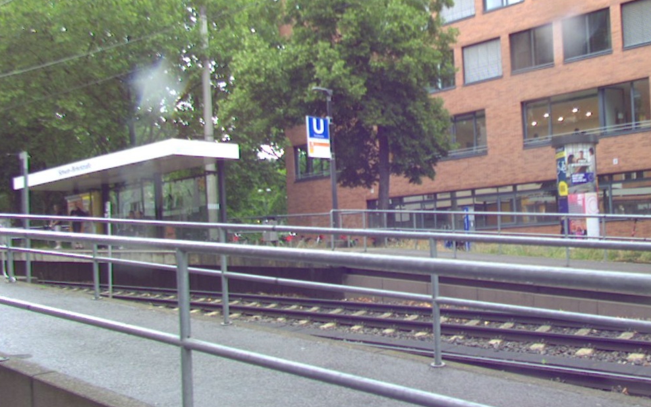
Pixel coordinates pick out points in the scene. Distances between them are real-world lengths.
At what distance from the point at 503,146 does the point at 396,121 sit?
10.3 metres

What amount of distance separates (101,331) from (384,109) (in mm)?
17452

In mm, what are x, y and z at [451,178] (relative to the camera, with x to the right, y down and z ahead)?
(6459, -1230, 32984)

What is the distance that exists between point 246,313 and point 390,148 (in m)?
13.5

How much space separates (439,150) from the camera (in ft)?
85.7

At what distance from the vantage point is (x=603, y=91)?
27781mm

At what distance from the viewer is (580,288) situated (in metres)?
10.8

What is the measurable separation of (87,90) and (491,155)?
18823mm

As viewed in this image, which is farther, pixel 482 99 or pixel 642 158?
pixel 482 99

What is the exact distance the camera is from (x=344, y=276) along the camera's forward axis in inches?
597

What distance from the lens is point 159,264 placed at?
1927 cm

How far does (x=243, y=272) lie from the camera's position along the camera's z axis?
17751 millimetres

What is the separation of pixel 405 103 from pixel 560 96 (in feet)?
32.3

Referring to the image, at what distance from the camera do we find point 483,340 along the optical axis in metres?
9.08

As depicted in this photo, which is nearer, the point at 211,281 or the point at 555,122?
the point at 211,281

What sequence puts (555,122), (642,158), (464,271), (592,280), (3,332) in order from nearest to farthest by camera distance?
1. (3,332)
2. (592,280)
3. (464,271)
4. (642,158)
5. (555,122)

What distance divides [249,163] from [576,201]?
60.4 ft

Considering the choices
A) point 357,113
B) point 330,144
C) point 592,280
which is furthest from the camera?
point 357,113

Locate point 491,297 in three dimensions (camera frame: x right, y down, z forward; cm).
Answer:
(312, 171, 1197)

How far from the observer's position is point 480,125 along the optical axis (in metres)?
35.2

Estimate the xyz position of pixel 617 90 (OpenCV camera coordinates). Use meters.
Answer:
(13.19, -4.97, 28.65)

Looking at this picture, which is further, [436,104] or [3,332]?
[436,104]

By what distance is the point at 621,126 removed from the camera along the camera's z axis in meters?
26.8
